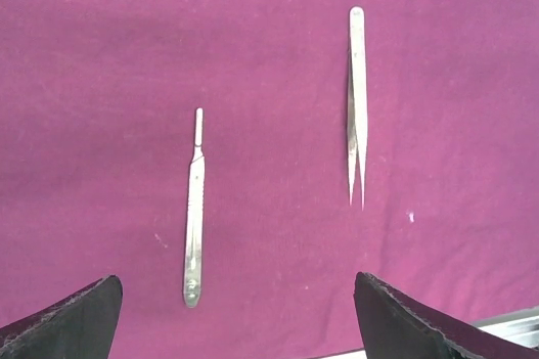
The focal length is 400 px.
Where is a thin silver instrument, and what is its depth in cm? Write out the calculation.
Pixel: (195, 187)
Endpoints: (191, 307), (197, 110)
Apparent size = sqrt((197 - 191)^2 + (307 - 110)^2) = 197 px
Real size ≈ 13.5 cm
Depth = focal length * real size / apparent size = 400 * 13.5 / 197 = 27.4 cm
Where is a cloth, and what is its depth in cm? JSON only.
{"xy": [71, 75], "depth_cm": 21.4}
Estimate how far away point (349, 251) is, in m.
0.312
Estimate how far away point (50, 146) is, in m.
0.222
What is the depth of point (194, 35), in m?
0.228
